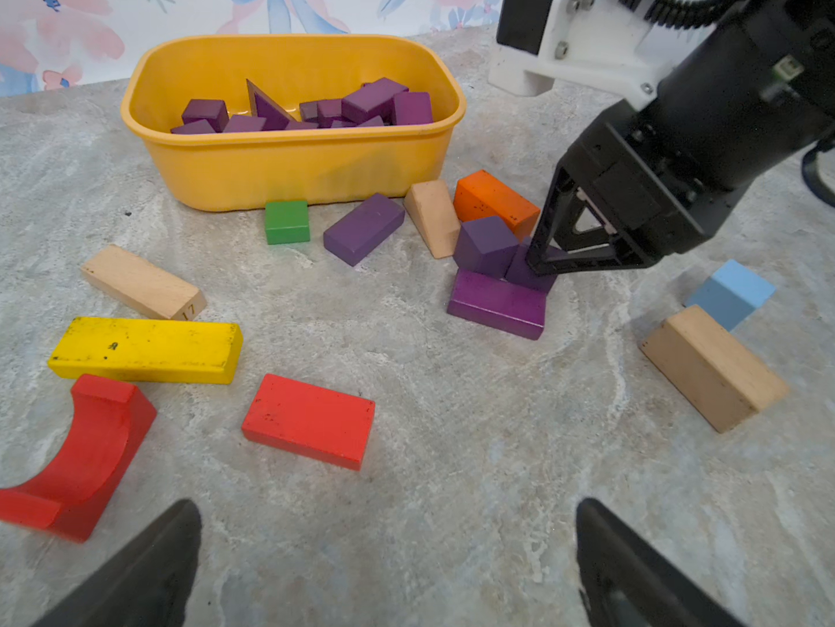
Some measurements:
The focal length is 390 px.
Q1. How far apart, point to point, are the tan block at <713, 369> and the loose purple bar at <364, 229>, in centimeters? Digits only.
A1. 23.0

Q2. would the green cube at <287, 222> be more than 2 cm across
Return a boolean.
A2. true

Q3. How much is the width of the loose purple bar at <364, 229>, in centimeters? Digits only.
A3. 3.4

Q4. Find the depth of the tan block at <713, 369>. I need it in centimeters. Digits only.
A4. 22.0

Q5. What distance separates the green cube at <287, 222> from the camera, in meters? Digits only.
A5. 0.289

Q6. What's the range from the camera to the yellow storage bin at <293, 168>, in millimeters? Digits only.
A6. 281

